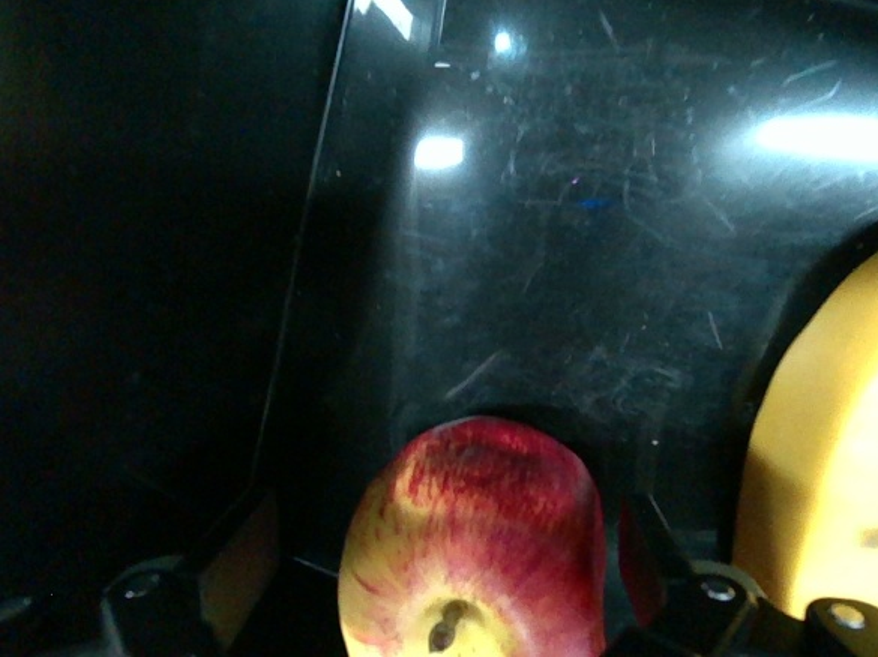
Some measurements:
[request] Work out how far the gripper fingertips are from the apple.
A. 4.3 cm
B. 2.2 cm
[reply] A
